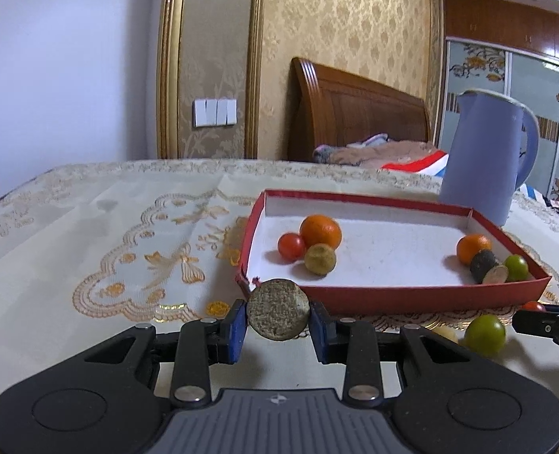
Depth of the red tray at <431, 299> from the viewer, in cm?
21.2
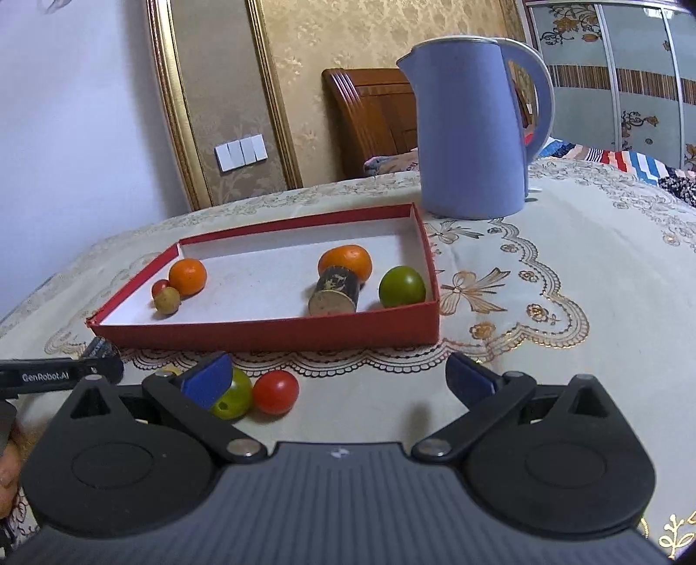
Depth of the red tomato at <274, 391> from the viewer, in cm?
17.0
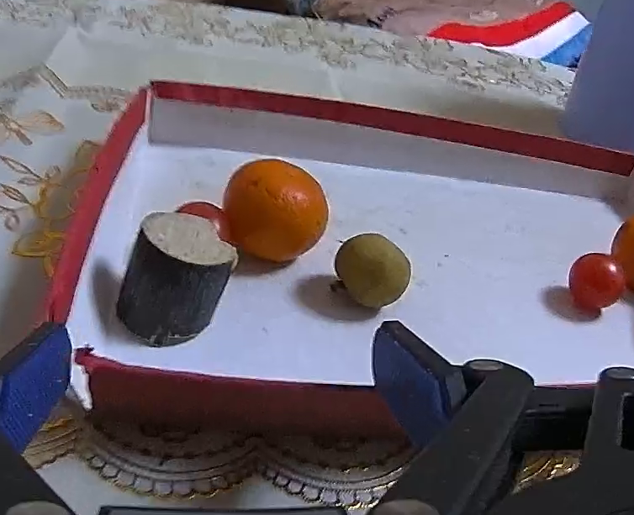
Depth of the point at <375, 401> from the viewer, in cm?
17.5
